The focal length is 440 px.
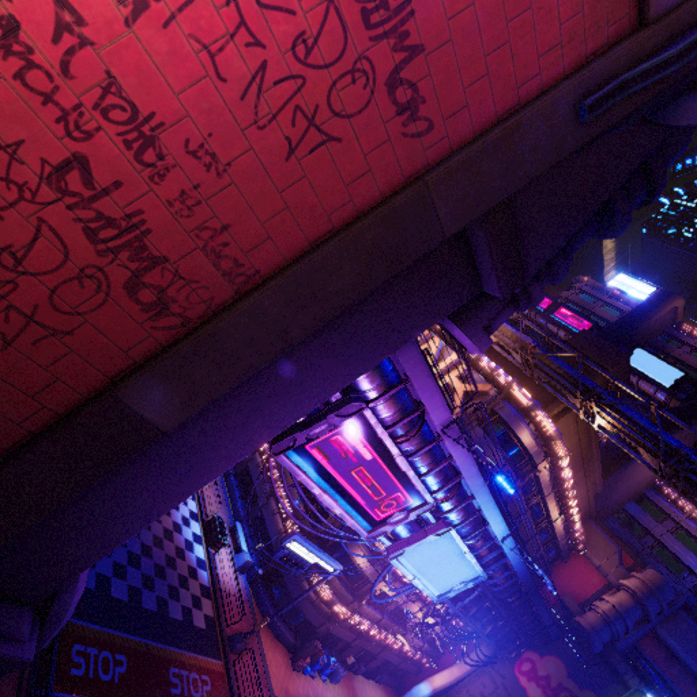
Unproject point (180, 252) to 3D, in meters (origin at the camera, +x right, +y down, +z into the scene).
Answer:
(-2.55, -1.46, 6.74)

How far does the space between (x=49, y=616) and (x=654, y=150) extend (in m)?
19.2

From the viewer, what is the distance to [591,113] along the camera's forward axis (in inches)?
309

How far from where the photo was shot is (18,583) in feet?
32.3

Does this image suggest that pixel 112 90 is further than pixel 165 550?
No

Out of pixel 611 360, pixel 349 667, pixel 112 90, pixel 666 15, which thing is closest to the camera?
pixel 112 90

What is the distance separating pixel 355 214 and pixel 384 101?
175 centimetres

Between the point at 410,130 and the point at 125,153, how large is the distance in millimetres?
4272

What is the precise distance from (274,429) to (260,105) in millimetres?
6888

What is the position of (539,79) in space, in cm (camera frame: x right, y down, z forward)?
(337, -472, 758)

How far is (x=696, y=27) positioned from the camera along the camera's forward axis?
7.84 meters

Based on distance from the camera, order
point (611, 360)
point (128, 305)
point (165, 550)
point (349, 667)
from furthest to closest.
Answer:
point (349, 667) > point (611, 360) > point (165, 550) > point (128, 305)

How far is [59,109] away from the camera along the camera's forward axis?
537 centimetres

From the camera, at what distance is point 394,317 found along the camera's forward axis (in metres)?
10.2

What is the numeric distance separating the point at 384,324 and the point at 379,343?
51 centimetres

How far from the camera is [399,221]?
24.8ft

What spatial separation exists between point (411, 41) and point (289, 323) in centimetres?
475

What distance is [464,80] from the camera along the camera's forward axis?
708cm

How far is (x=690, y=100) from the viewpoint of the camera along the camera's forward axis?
887 centimetres

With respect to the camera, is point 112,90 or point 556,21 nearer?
point 112,90

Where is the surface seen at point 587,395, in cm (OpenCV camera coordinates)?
(1360, 268, 2426)

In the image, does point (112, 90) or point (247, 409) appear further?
point (247, 409)

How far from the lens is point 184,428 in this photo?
946cm
